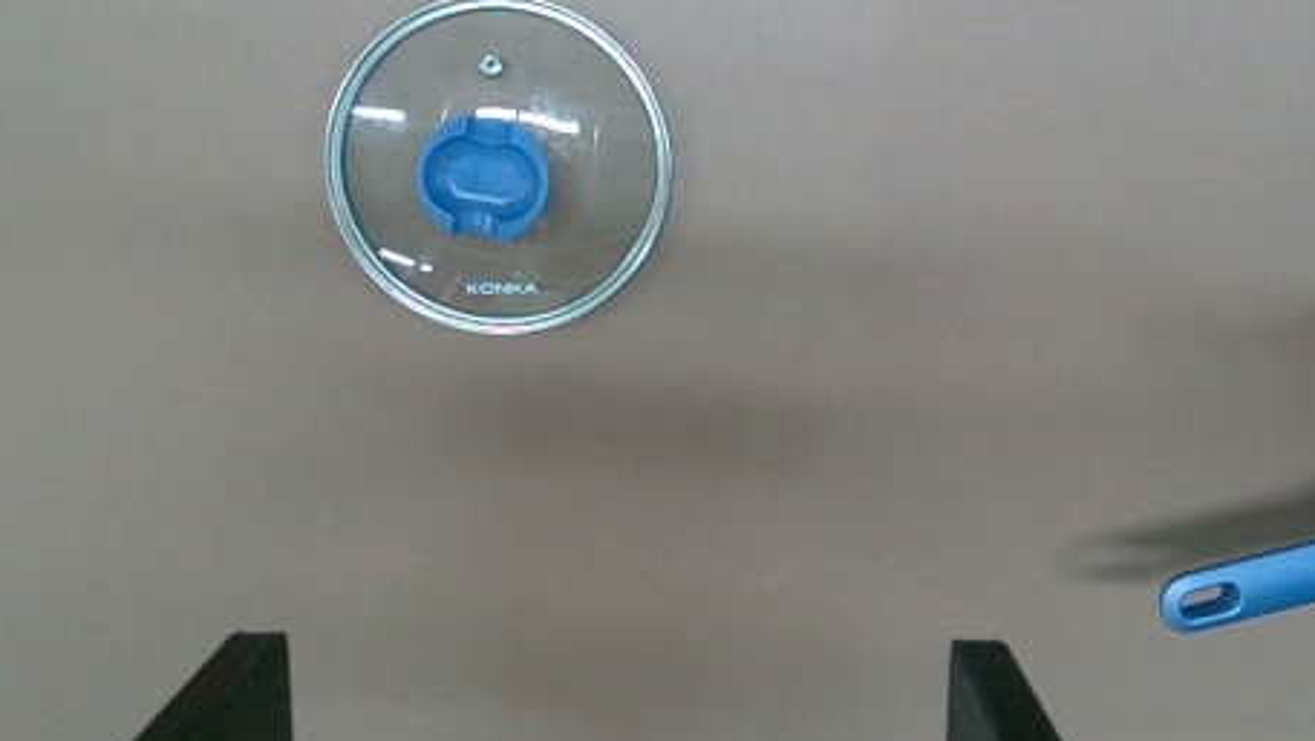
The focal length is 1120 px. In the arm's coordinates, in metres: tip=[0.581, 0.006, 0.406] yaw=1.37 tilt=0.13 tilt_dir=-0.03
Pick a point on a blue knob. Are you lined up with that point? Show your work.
Blue knob: at (485, 180)
Where the gripper would land: (656, 187)
Gap right in the picture ≈ -0.078 m
Gap up in the picture ≈ 0.013 m
Picture right, in the arm's axes = (cos(yaw), sin(yaw)) = (cos(1.37), sin(1.37)) = (0.199, 0.980)
Picture up, in the arm's axes = (-sin(yaw), cos(yaw)) = (-0.980, 0.199)
Move = gap right × picture right + gap up × picture up = -0.078 × (0.199, 0.980) + 0.013 × (-0.980, 0.199) = (-0.028, -0.074) m
Goal = tip + move = (0.581, 0.006) + (-0.028, -0.074) = (0.553, -0.068) m
Distance to move = √((-0.028)² + (-0.074)²) = 0.079 m
Lined up (within 0.02 m)? 0.079 ≥ 0.02, so no
